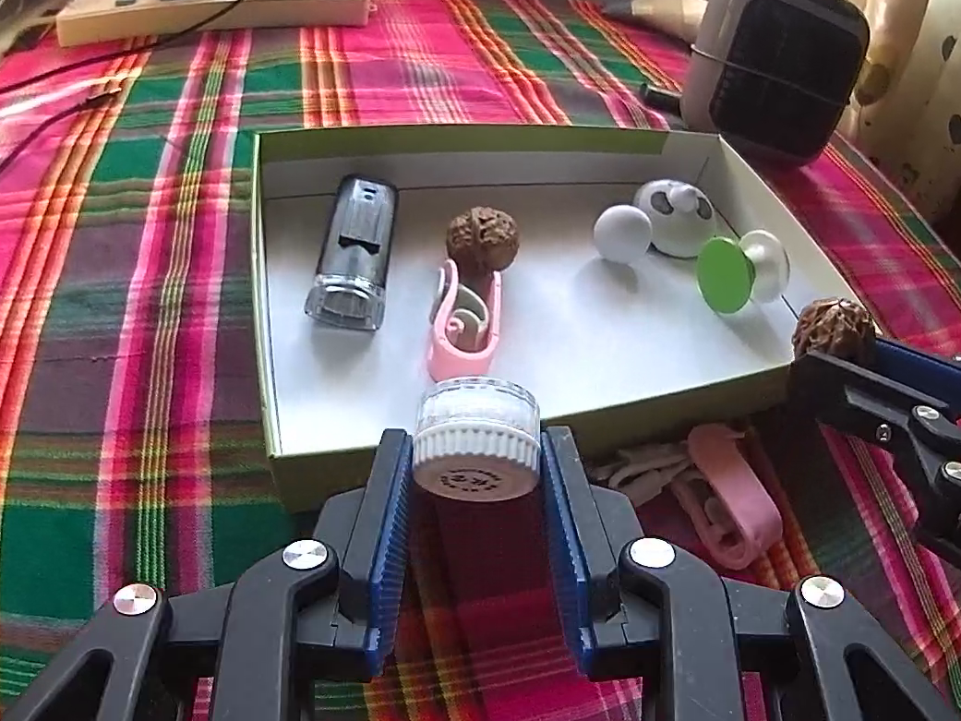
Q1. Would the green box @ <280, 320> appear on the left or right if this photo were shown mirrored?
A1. right

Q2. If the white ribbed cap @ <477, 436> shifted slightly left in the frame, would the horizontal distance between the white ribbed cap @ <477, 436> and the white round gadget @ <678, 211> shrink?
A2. no

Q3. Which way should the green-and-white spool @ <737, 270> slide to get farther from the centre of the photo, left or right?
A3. right

